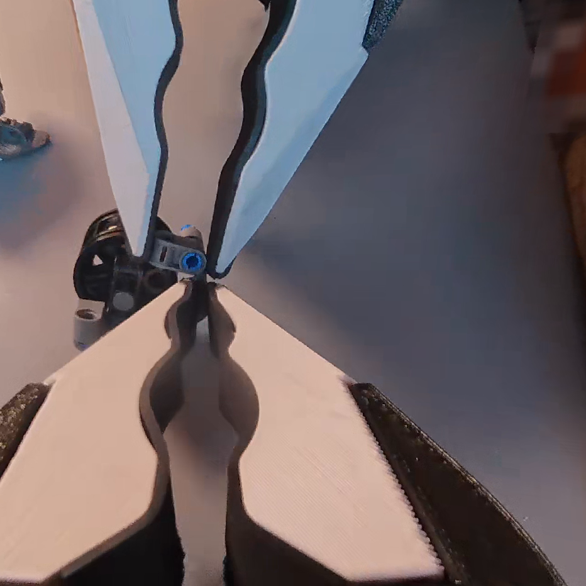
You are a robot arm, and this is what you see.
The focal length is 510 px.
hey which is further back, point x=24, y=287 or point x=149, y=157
Point x=24, y=287.
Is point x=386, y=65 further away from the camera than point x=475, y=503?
Yes.
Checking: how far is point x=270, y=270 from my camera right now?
About 19 cm.
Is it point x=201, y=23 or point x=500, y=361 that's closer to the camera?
Point x=500, y=361.
